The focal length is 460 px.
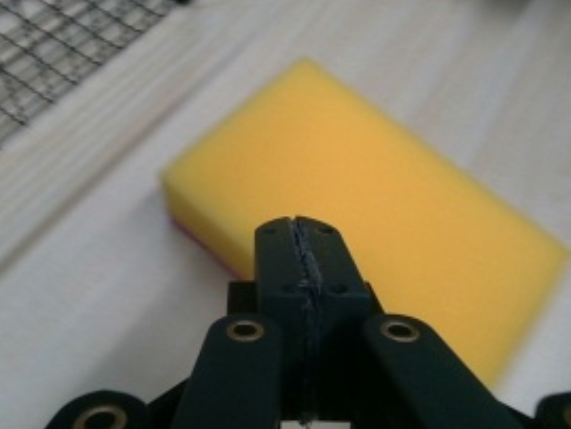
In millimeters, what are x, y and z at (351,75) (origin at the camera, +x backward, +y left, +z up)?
(-206, -28, 61)

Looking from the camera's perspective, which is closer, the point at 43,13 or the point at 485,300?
the point at 485,300

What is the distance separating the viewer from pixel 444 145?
196 millimetres

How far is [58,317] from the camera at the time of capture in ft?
0.452

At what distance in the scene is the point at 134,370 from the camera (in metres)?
0.135

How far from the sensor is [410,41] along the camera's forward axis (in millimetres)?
222

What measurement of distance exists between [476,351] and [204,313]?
80 millimetres

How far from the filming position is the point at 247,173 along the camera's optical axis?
139 millimetres

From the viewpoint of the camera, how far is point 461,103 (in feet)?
0.686

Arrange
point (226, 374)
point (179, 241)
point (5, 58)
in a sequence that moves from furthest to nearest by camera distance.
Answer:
point (5, 58), point (179, 241), point (226, 374)

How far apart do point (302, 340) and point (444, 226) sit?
3.18 inches

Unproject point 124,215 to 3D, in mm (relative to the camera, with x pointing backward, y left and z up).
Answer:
(-157, 56, 0)

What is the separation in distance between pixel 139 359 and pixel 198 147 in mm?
67

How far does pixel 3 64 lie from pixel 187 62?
0.241 ft

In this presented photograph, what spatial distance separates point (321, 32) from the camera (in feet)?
0.707

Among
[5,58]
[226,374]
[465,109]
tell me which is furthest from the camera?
[465,109]

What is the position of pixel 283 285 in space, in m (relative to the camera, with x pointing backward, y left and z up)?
(-0.080, 0.001, -0.012)

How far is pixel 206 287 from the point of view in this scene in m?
0.151

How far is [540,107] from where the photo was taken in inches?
8.49

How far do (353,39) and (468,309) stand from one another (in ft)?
0.453

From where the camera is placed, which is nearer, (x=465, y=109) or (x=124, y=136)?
(x=124, y=136)

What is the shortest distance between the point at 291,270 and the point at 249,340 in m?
0.020
